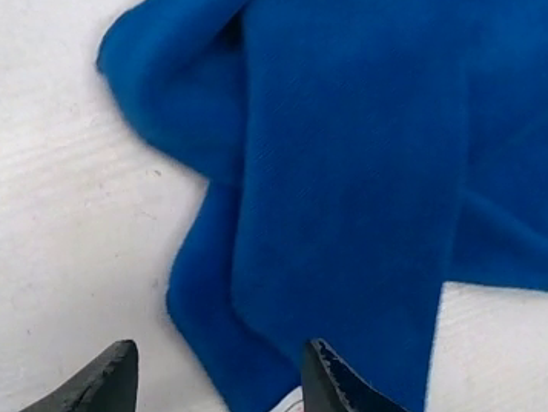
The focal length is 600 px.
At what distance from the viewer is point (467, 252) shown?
0.240 m

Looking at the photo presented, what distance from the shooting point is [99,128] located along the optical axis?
211 millimetres

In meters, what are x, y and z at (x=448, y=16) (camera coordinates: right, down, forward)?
(0.065, -0.070, 0.230)

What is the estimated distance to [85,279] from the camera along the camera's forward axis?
20.8 cm

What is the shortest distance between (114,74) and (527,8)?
0.158 m

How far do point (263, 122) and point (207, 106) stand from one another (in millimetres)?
20

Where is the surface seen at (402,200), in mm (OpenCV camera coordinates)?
(49, -2, 231)

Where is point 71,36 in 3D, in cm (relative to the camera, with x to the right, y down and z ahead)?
(-7.1, -5.9, 21.0)

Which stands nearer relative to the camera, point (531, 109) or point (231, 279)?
point (231, 279)

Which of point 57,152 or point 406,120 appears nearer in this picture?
point 57,152

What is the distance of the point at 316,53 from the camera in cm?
21.8

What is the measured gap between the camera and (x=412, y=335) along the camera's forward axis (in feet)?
0.773

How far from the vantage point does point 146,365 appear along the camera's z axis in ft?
0.696

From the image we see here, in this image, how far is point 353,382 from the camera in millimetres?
110

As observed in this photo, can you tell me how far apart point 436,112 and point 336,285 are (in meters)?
0.075

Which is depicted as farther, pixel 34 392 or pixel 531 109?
pixel 531 109

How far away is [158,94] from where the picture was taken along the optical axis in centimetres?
21.0

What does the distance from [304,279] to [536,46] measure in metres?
0.129

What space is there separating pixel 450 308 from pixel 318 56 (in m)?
0.112

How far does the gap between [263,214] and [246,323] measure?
4.0 centimetres

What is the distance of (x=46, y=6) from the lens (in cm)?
20.8
